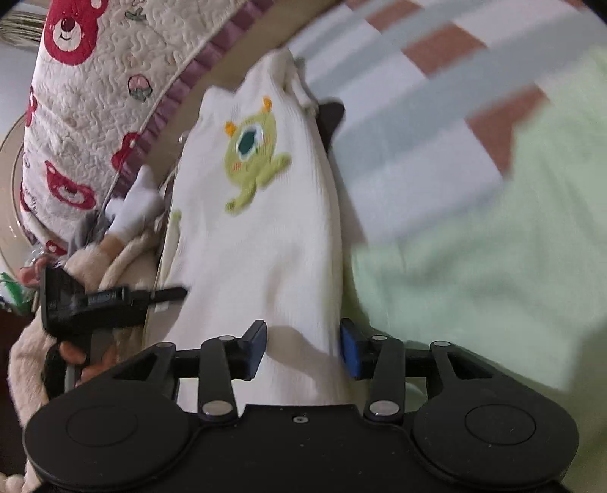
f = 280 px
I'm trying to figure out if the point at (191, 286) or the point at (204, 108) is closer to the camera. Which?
point at (191, 286)
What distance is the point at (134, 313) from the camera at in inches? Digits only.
10.7
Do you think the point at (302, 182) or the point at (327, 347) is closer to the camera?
point at (327, 347)
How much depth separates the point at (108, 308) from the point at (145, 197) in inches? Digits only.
10.6
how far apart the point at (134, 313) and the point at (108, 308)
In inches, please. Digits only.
1.2
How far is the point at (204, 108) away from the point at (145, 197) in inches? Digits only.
8.7
